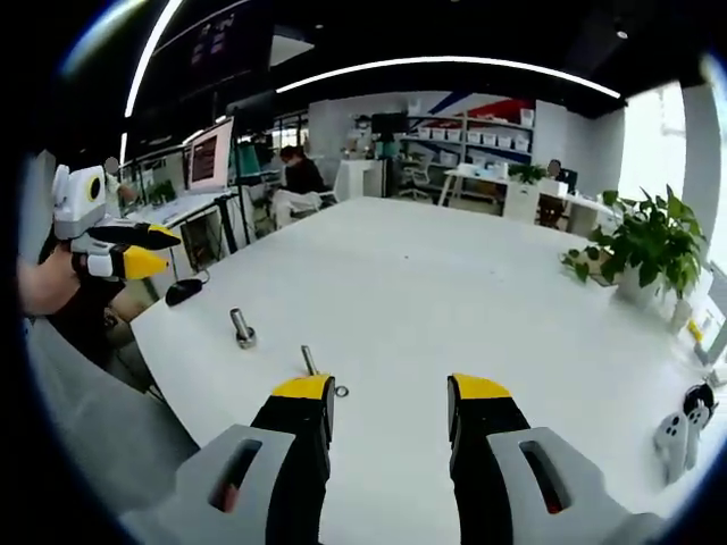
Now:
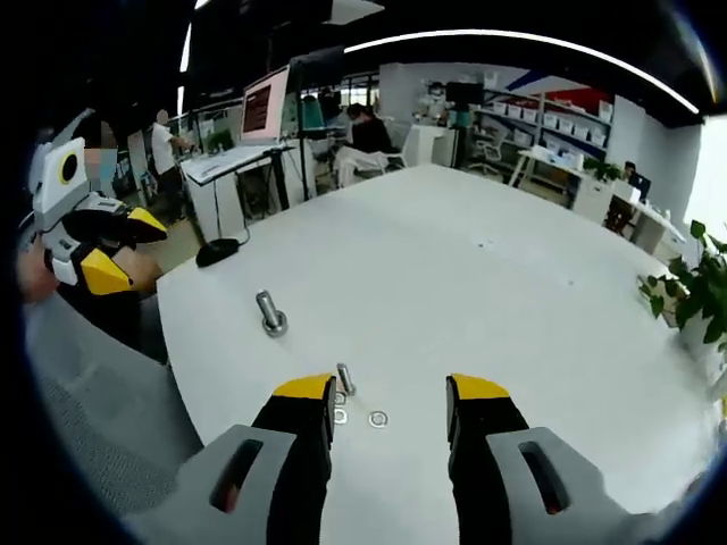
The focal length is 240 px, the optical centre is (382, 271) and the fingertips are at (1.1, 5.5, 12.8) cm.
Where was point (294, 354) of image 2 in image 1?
[268, 361]
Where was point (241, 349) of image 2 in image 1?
[220, 362]
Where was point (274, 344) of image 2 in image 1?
[247, 354]
